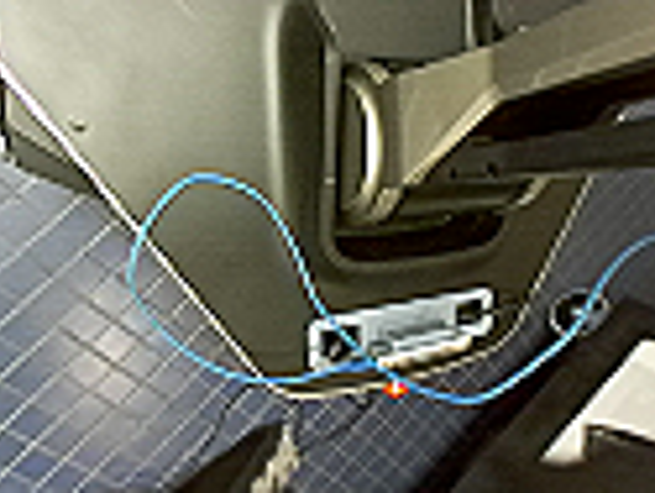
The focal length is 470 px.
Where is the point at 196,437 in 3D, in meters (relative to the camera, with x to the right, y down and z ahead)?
(-0.225, 0.329, 0.807)

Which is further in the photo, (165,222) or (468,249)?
(468,249)

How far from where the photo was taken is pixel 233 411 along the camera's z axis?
0.824 metres

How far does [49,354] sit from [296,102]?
0.537m

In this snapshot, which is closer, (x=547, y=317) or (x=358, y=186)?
(x=358, y=186)

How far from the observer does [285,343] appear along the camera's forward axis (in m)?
0.422

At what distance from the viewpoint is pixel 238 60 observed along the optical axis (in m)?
0.367

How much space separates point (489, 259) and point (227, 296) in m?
0.283

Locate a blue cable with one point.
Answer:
[191, 196]

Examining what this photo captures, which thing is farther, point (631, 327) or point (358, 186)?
point (631, 327)

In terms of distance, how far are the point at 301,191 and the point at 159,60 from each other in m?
0.141

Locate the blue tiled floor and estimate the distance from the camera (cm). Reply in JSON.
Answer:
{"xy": [2, 327], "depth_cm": 63.3}

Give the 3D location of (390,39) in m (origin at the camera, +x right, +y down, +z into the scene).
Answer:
(0.060, -0.195, 0.445)

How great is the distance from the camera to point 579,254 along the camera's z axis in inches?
43.03

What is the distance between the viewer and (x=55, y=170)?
0.393 meters

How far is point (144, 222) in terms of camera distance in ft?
1.155

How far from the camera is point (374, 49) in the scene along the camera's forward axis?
44.0 centimetres

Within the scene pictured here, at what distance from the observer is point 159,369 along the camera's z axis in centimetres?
74.5

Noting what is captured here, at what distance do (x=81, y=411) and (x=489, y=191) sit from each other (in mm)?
664
